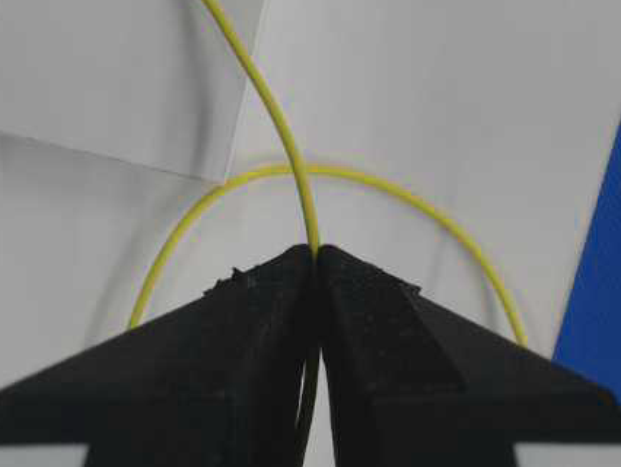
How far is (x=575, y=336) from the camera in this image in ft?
0.77

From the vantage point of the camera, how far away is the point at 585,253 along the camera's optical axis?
0.23 metres

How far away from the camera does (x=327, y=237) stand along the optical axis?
22.2cm

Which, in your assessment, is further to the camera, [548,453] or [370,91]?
[370,91]

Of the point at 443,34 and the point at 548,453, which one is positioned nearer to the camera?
the point at 548,453

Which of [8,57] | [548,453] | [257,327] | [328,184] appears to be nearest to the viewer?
[548,453]

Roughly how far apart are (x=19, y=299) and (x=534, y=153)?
0.13 m

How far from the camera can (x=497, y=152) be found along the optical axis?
0.22m

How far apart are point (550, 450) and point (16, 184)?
0.545ft

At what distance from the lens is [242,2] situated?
0.19 metres

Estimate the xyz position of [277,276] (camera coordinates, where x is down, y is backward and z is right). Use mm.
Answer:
(6, -136, -5)

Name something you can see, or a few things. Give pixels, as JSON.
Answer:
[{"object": "solder", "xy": [267, 111]}]

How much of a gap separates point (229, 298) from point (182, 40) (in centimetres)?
8.8

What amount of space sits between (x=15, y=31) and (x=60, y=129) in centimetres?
2.2

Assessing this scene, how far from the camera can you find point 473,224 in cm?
22.5

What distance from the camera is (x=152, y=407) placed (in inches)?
2.94

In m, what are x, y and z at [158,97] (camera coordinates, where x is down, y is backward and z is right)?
(-0.028, -0.193, -0.032)

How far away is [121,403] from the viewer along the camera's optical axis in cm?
7.5
